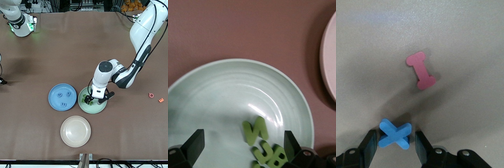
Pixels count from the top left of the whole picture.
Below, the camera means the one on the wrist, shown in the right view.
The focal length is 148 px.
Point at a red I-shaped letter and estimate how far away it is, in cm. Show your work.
Location: (421, 70)
Edge pixels: (413, 54), (429, 87)
Apparent size = √((429 - 413)² + (87 - 54)²) = 37 px
Actual size ≈ 3.2 cm
Depth = focal length · actual size / apparent size = 148 · 3.2 / 37 = 12.8 cm
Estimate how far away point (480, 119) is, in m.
0.143
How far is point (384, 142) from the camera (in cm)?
14.7
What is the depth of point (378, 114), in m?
0.145
